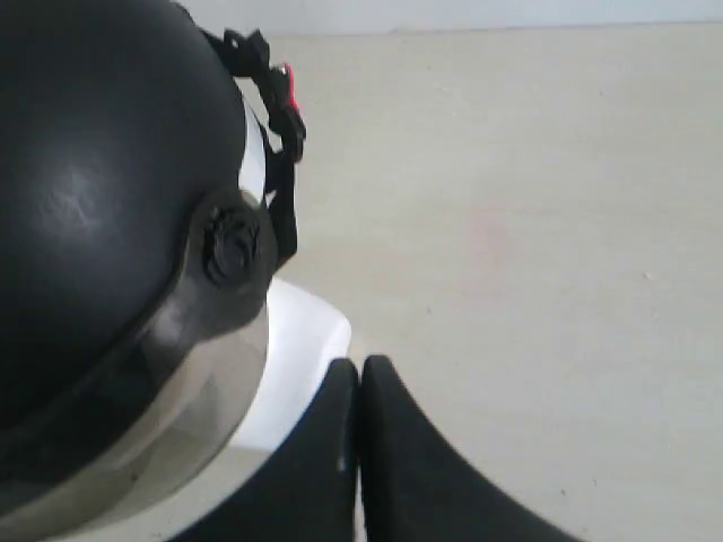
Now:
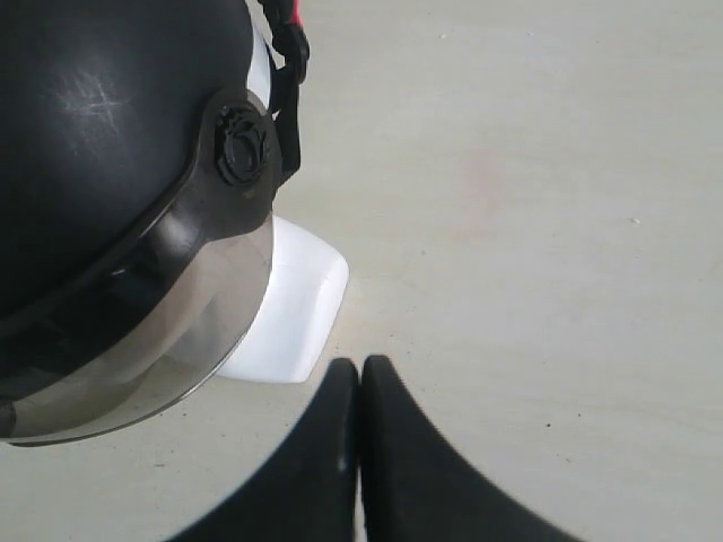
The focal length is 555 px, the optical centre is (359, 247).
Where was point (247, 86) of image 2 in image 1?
[239, 185]
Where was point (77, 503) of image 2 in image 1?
out of view
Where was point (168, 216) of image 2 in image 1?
[155, 327]
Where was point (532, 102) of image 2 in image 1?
[536, 153]
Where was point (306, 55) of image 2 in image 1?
[302, 138]
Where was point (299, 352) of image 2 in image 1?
hidden
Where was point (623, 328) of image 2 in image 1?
[637, 392]
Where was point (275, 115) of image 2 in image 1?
[270, 199]
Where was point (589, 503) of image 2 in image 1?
out of view
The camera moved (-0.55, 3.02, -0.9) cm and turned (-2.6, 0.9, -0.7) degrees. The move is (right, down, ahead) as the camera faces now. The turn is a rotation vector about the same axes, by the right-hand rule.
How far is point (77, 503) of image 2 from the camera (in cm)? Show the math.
Match in image 1: out of view, so can't triangulate
Depth by eye ~ 49.4 cm
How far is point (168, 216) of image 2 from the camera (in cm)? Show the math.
Match in image 1: (155, 327)
Lens distortion: small
Corrected for the turn = (155, 327) rotated by (2.6, -0.9, 0.7) degrees = (145, 299)
Disparity in y = 299 - 216 = 83 px
Pixels from centre = 299 - 247 = 52 px
Depth = (focal length * move down - pixels from centre * move ahead) / disparity = (555 * 3.02 - 52 * (-0.9)) / 83 = (1676.1 - (-46.8)) / 83 = 1722.9 / 83 = 20.8 cm
